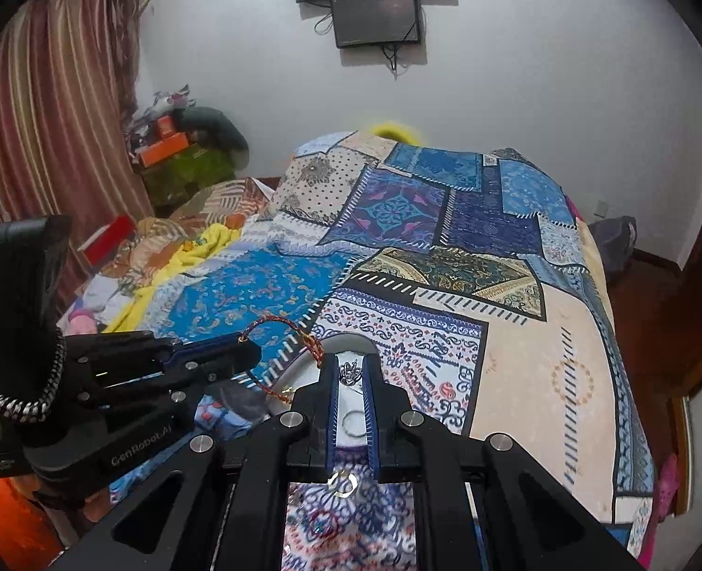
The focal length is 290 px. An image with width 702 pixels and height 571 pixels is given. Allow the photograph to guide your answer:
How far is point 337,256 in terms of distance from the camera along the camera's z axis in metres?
0.422

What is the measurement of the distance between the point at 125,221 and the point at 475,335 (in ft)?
4.440

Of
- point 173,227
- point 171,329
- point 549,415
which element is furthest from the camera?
point 173,227

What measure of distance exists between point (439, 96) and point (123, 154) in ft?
6.017

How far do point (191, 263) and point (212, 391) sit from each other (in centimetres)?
39.6

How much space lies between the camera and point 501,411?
20.4 cm

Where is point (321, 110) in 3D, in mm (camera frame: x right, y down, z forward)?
(-149, -918, 1309)

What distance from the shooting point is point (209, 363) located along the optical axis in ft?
0.448

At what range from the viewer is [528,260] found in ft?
1.355

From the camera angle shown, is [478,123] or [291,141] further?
[291,141]

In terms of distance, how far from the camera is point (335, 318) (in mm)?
293

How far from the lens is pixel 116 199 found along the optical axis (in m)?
1.295

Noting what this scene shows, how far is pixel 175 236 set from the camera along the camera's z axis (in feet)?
2.820

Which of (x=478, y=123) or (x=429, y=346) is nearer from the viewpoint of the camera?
(x=429, y=346)

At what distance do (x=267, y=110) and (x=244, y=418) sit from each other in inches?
64.93

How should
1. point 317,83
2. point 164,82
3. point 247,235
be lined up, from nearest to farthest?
point 247,235
point 317,83
point 164,82

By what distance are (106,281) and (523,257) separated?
3.567 feet

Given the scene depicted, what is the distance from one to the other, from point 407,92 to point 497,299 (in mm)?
1246

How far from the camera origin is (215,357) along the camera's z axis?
0.142 m

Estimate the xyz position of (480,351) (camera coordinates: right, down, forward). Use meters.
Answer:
(0.125, 0.062, 0.252)

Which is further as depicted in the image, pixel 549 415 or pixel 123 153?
pixel 123 153

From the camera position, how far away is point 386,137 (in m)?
1.320

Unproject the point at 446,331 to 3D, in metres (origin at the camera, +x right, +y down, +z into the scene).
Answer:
(0.095, 0.045, 0.273)
